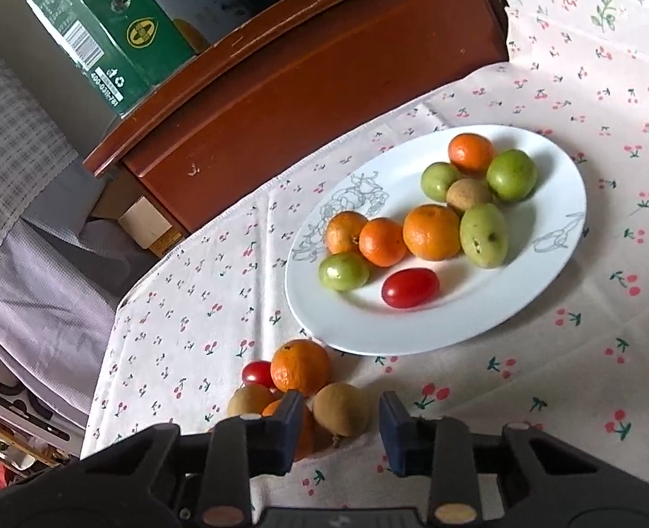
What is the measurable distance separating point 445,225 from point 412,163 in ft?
0.378

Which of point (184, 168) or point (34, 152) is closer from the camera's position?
point (184, 168)

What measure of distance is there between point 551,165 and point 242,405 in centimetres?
23.7

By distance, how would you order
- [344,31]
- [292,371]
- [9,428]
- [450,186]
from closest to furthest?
1. [292,371]
2. [450,186]
3. [344,31]
4. [9,428]

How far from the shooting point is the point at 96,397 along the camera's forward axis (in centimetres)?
36.3

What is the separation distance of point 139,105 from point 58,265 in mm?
326

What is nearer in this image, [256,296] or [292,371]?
[292,371]

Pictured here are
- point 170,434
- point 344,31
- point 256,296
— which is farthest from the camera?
point 344,31

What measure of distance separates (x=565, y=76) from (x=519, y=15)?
0.083 m

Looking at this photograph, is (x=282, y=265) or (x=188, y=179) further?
(x=188, y=179)

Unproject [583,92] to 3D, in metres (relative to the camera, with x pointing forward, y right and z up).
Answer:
(0.263, 0.218, 0.154)

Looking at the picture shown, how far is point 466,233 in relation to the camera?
0.197 meters

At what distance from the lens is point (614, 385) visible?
124 millimetres

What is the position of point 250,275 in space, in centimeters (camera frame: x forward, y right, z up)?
(34.1, -6.4, -1.0)

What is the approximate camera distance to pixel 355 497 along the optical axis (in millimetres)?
156

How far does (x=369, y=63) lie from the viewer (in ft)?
1.208

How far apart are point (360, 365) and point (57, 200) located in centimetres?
60.2

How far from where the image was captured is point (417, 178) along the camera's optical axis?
11.62 inches

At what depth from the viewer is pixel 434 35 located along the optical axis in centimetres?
35.0

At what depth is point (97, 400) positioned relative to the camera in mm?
356

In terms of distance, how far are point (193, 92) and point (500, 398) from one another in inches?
14.59

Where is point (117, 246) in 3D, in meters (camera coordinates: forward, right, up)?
(0.596, -0.345, 0.036)

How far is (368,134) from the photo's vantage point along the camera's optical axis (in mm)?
400
